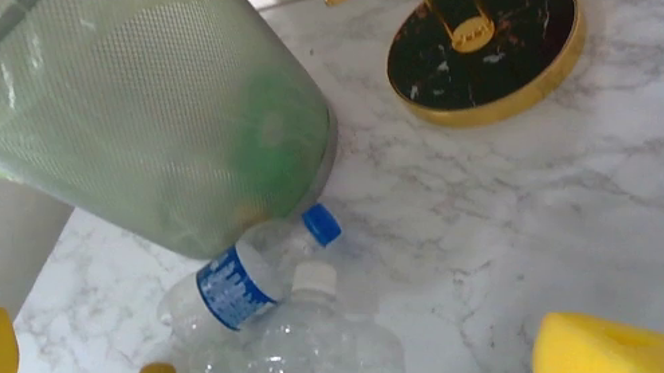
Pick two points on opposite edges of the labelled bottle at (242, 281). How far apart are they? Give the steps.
Physical size ≈ 15.8 cm
Opposite edges: (174, 333), (331, 215)
Apparent size = √((331 − 174)² + (333 − 215)²) = 196 px
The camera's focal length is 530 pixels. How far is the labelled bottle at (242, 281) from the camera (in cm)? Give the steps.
Distance = focal length × physical size / apparent size = 530 × 15.8 / 196 = 42.7 cm
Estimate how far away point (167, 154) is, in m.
0.366
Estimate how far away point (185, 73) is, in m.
0.347
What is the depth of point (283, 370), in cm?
33.1
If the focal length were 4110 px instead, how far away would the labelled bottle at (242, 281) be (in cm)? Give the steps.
Distance = focal length × physical size / apparent size = 4110 × 15.8 / 196 = 331.3 cm
